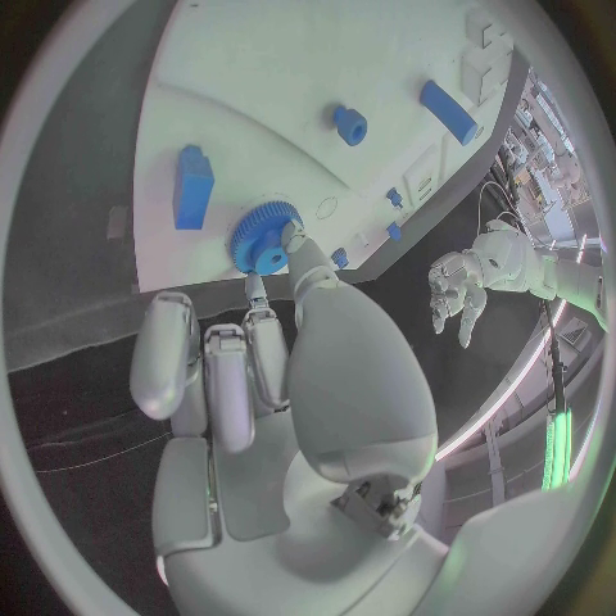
Is it the case that the blue gear seen at x=261, y=238 lies farther from the camera than the spot at x=158, y=213? yes
Estimate how far from the lens the spot at x=304, y=180 is. approx. 10.7 centimeters
what is distance between the spot at x=320, y=223 and the blue gear seen at x=261, y=238 approx. 7.3 centimeters
Find the distance between the spot at x=320, y=223 and the camera. approx. 16.1 centimeters
